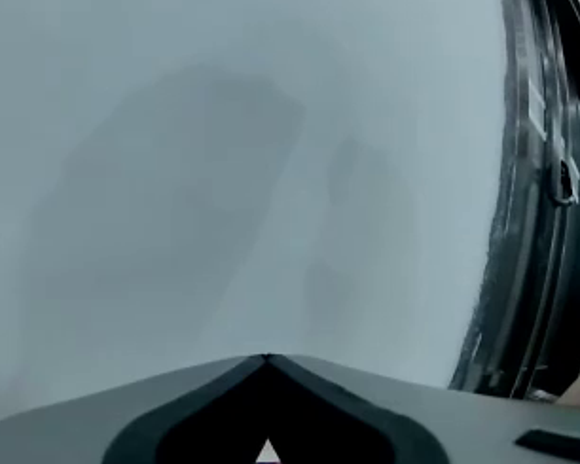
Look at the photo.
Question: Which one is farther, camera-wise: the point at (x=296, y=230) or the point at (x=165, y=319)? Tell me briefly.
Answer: Looks like the point at (x=296, y=230).

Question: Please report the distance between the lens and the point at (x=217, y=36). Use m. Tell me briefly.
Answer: Close to 0.264 m.

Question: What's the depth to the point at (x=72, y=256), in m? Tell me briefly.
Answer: Depth: 0.223 m.

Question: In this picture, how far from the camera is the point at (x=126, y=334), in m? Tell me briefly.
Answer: I'd say 0.247 m.

